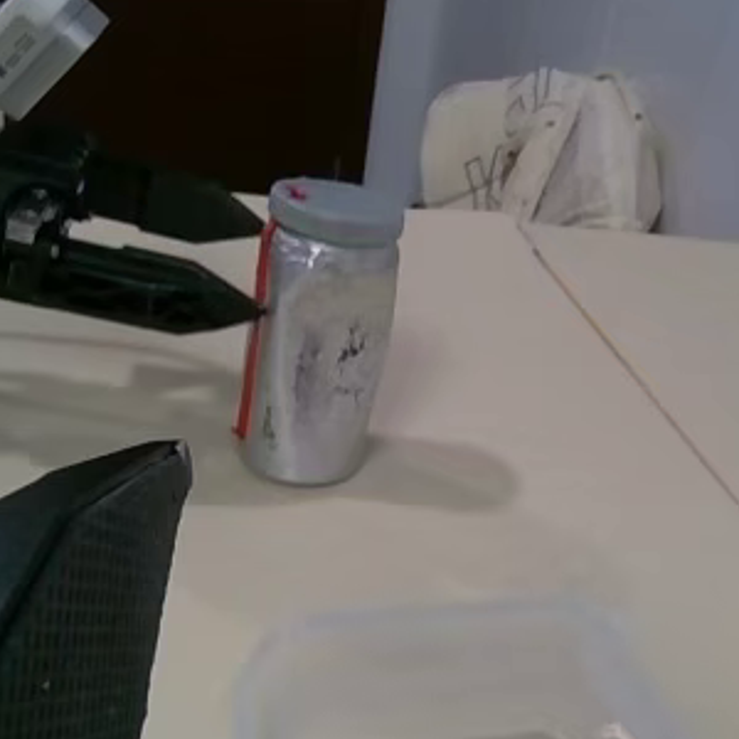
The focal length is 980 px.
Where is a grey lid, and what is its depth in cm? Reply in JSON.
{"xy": [333, 213], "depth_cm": 33.6}
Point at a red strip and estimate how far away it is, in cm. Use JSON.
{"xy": [247, 400], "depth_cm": 37.6}
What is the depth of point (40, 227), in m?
0.333
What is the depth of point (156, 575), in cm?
9.1
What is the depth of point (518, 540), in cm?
38.2
